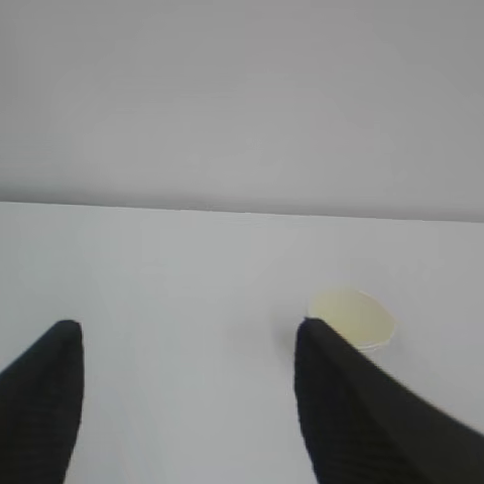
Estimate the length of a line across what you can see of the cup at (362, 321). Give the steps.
Physical size ≈ 7.4 cm
Edges: (319, 292), (389, 339)
Apparent size = √((389 − 319)² + (339 − 292)²) = 84 px
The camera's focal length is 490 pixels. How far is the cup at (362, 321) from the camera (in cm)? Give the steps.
Distance = focal length × physical size ÷ apparent size = 490 × 7.4 ÷ 84 = 43.2 cm
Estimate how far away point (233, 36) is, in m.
0.575
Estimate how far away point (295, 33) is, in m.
0.570
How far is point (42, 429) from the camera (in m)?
0.088
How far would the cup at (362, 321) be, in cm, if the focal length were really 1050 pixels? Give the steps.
Distance = focal length × physical size ÷ apparent size = 1050 × 7.4 ÷ 84 = 92.5 cm
